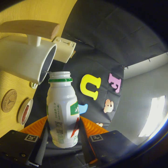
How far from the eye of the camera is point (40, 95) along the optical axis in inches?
26.06

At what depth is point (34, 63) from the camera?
0.268ft

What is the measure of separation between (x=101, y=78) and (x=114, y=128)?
42.74 inches

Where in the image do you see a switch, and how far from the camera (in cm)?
(69, 43), 45.4 cm

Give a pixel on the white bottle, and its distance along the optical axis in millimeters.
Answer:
[62, 109], 93 millimeters

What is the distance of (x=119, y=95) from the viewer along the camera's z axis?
1.142 meters

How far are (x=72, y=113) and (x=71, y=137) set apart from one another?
5.9cm

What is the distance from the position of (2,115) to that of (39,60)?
0.211 m

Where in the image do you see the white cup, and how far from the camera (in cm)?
(24,59), 7.5 cm

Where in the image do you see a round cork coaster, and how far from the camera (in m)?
[9,101], 0.130 m

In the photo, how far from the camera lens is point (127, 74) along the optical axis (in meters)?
1.343

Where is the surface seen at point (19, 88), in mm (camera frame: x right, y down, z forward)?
(-228, 17, 203)

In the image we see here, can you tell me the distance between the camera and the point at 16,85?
175mm

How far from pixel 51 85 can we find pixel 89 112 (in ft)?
2.908

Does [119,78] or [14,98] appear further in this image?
[119,78]

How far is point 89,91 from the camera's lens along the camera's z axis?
2.940 ft

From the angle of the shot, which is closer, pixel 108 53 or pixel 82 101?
pixel 82 101

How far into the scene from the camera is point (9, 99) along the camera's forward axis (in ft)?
0.437

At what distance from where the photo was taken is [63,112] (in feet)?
0.305

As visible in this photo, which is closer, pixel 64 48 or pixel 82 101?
pixel 64 48

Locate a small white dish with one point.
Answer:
(25, 114)

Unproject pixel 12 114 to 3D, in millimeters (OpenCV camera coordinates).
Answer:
(-260, 134, 169)
